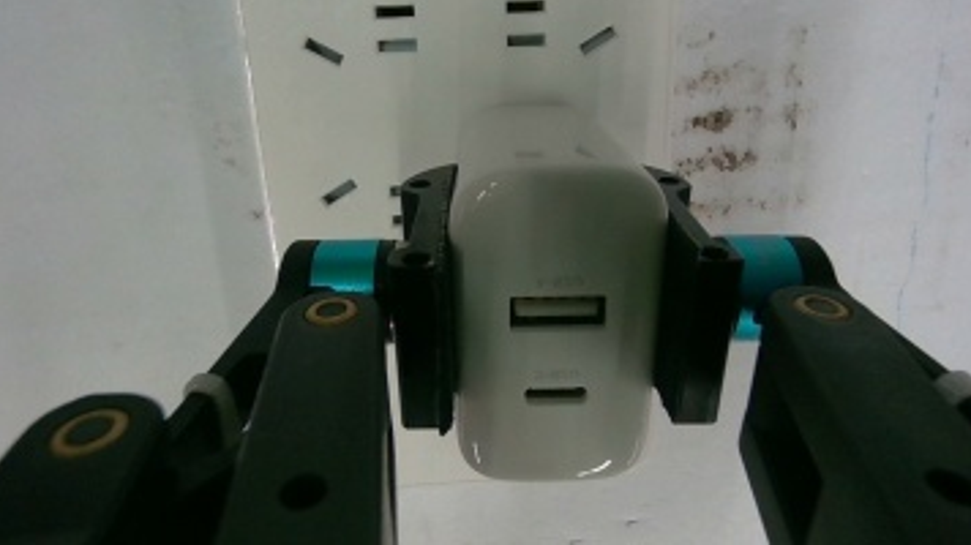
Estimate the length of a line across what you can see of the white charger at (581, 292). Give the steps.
Real size ~ 3.0 cm
Edge pixels: (456, 292), (658, 292)
Size in the image = 658 - 456 = 202 px
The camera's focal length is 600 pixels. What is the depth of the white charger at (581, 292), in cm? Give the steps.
Depth = focal length * real size / size in the image = 600 * 3.0 / 202 = 8.9 cm
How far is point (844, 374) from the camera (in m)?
0.062
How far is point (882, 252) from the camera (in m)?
0.165
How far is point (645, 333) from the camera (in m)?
0.090
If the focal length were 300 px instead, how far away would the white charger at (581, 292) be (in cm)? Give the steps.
Depth = focal length * real size / size in the image = 300 * 3.0 / 202 = 4.5 cm
